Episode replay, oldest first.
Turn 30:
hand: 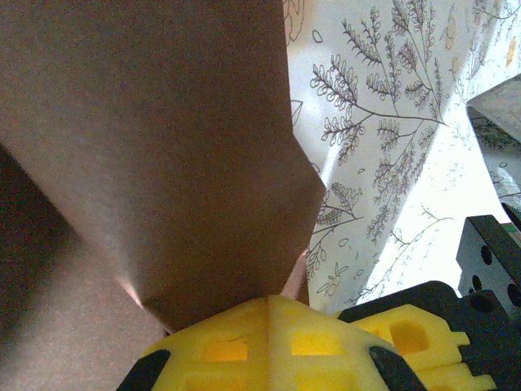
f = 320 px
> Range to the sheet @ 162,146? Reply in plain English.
It's 0.063m away.
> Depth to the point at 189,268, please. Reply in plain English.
Looks like 0.073m.
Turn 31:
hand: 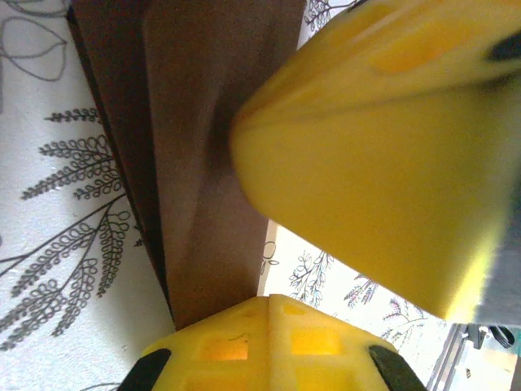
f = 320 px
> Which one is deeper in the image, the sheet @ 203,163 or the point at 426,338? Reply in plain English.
The point at 426,338.
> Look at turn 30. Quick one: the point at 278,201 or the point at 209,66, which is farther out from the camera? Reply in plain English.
The point at 278,201 sits farther back.
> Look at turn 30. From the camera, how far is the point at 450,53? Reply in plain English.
0.154m from the camera.
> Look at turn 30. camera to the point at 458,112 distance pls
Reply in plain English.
0.179m.
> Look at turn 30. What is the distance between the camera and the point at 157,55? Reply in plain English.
Approximately 0.059m.
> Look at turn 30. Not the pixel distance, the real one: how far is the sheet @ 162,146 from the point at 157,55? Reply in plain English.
That's roughly 0.017m.
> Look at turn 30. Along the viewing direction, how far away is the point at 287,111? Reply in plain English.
I'd estimate 0.085m.
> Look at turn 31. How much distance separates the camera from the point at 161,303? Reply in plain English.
It's about 0.073m away.
